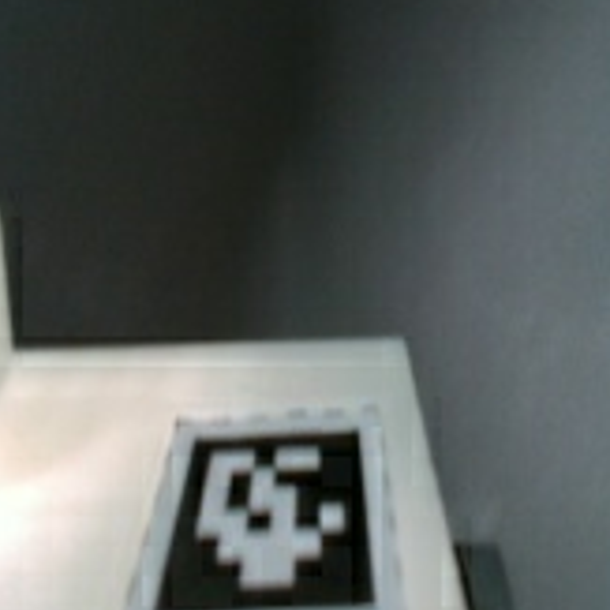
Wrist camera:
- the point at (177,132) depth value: 0.123 meters.
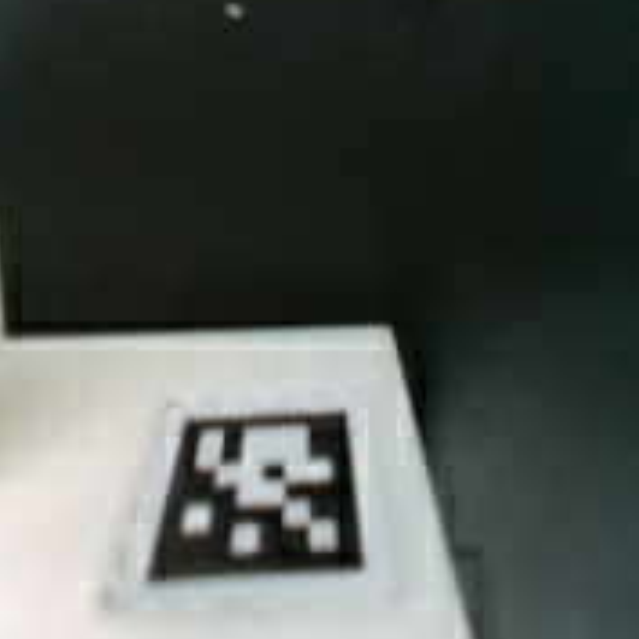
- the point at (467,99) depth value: 0.088 meters.
